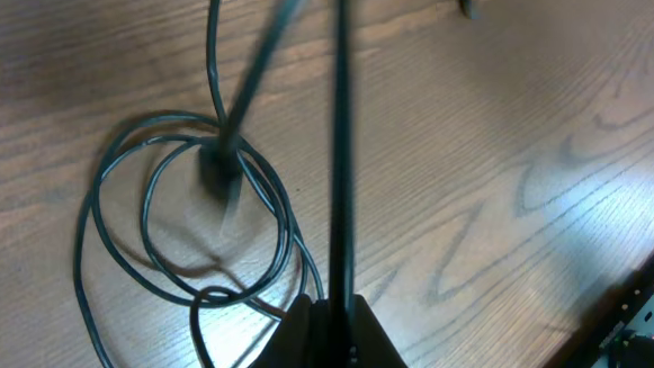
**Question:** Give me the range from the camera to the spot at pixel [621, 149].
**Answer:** 45.7 centimeters

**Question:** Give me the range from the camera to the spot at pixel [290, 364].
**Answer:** 6.2 centimeters

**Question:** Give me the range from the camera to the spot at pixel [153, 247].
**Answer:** 26.1 centimeters

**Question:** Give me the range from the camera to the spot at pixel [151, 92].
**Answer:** 26.8 centimeters

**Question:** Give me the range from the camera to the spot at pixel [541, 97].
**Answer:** 41.1 centimeters

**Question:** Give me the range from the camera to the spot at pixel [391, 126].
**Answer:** 33.8 centimeters

